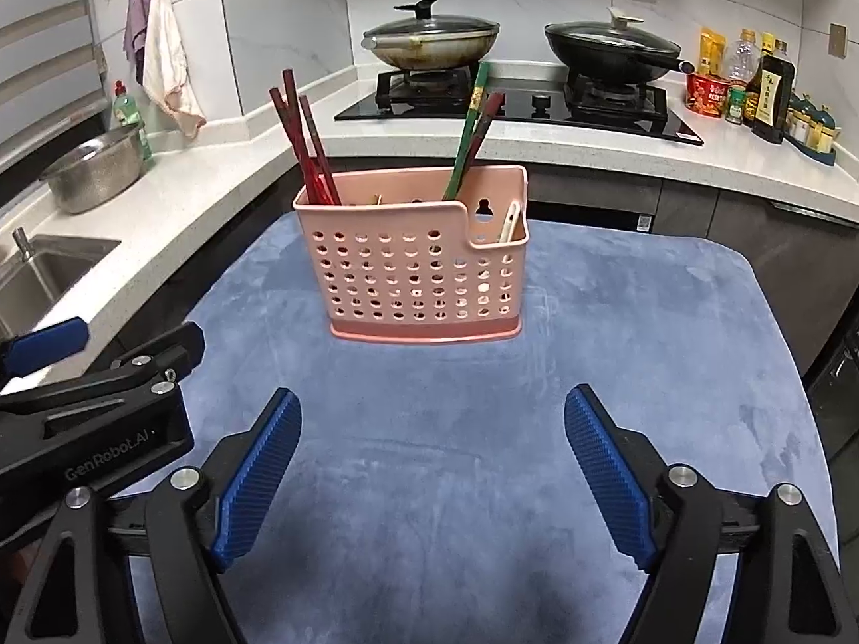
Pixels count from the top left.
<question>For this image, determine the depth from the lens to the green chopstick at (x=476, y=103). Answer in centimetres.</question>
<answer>29.0 centimetres</answer>
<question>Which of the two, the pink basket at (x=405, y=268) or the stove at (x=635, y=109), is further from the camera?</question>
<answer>the stove</answer>
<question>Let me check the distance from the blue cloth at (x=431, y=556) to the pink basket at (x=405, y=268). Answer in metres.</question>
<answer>0.220 metres</answer>
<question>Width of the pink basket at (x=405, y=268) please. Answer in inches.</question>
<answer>7.0 inches</answer>
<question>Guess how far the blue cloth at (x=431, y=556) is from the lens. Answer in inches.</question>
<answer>9.2 inches</answer>
